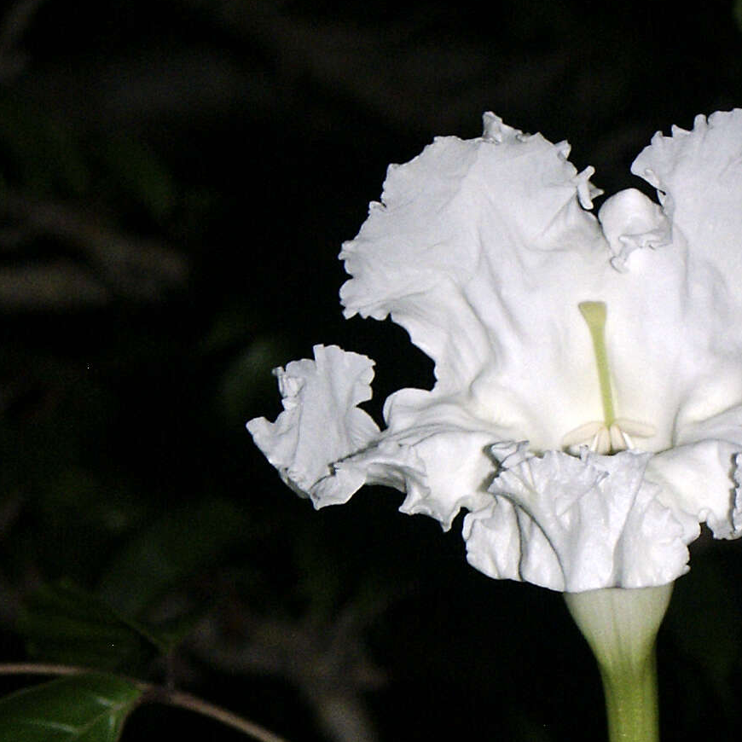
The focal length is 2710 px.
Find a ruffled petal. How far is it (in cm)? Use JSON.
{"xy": [577, 524], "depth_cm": 30.9}
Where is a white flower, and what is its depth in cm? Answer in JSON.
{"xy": [590, 356], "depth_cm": 34.7}
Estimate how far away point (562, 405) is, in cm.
34.8
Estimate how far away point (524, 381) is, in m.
0.345
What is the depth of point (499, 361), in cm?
34.5
